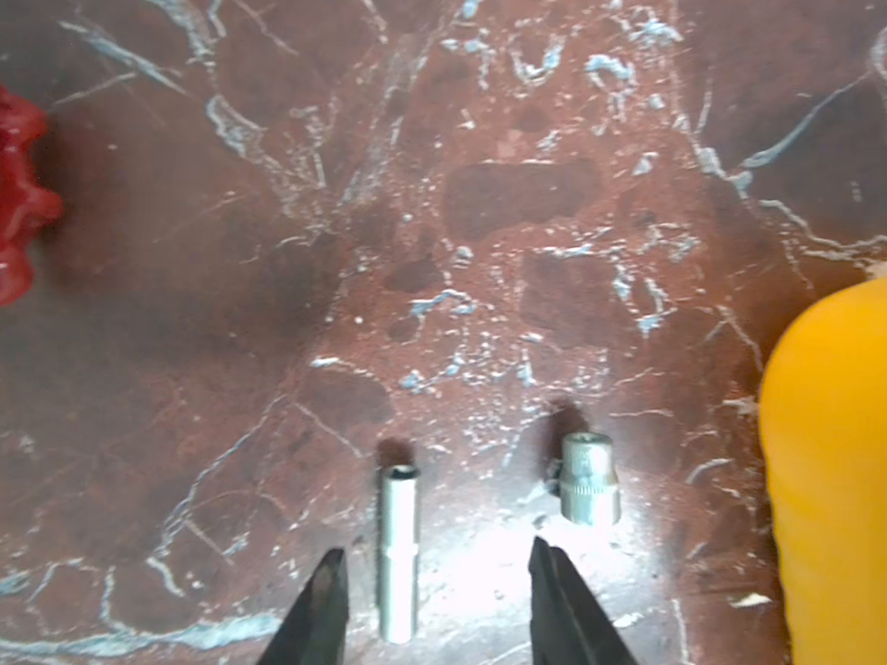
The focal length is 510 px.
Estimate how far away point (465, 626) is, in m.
0.167
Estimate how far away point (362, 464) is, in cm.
15.8
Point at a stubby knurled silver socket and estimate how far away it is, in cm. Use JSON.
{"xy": [587, 463], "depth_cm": 15.9}
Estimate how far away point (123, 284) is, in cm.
14.3
